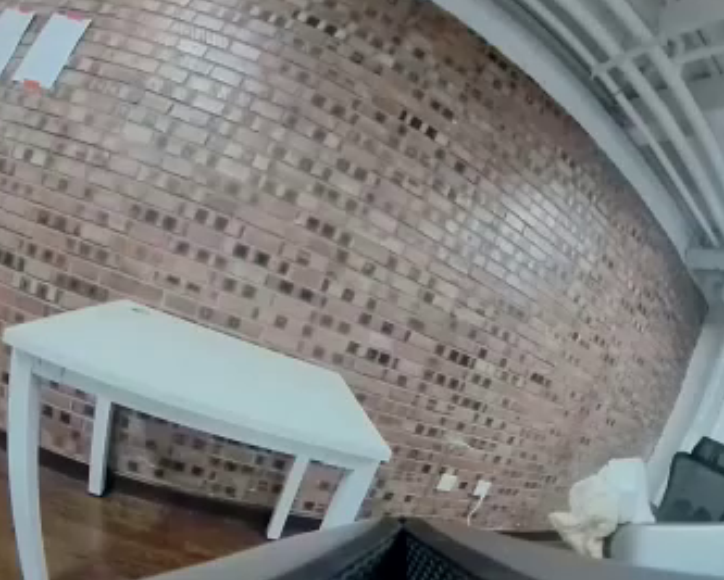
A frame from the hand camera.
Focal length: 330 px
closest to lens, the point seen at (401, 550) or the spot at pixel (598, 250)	the point seen at (401, 550)
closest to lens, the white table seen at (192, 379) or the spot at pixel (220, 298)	the white table seen at (192, 379)
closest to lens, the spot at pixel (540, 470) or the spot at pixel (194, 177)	the spot at pixel (194, 177)
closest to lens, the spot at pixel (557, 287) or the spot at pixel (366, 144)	the spot at pixel (366, 144)
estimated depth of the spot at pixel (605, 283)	1.6 m
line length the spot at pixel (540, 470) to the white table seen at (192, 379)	1.9 m
